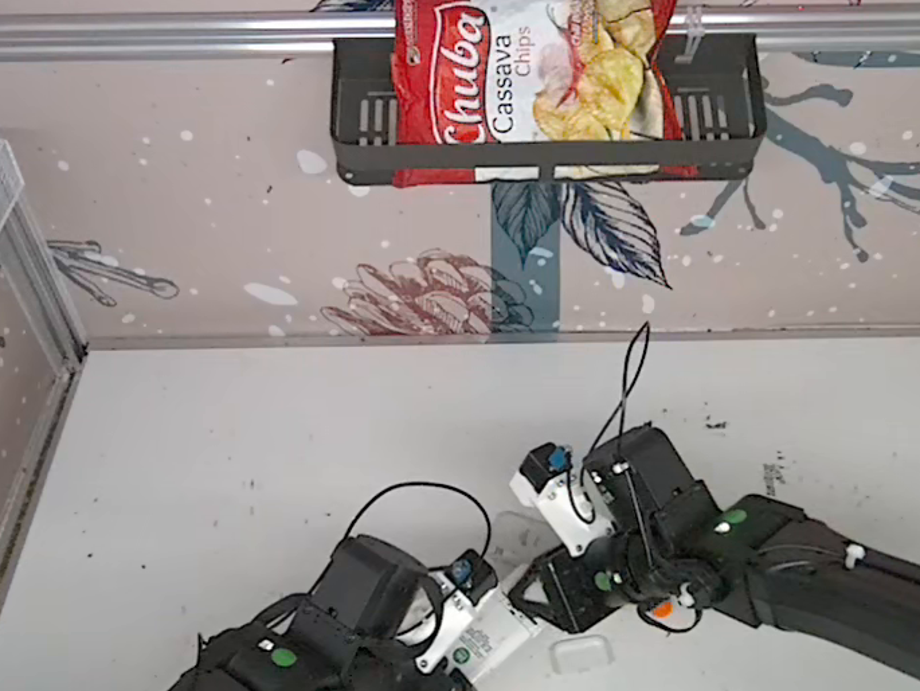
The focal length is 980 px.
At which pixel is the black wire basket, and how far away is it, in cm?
(723, 102), 96.0 cm
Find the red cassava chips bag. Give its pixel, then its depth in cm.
(477, 65), 88.5 cm
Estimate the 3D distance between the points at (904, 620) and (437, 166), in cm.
58.3
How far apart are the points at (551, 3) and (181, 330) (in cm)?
64.9
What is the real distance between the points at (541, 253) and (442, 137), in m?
0.32
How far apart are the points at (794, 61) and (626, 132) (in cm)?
25.1
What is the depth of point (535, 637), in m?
0.85
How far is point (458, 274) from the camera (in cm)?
121.6
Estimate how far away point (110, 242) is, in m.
1.17
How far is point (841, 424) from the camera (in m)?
1.16
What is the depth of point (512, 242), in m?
1.19
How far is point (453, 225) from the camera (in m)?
1.16
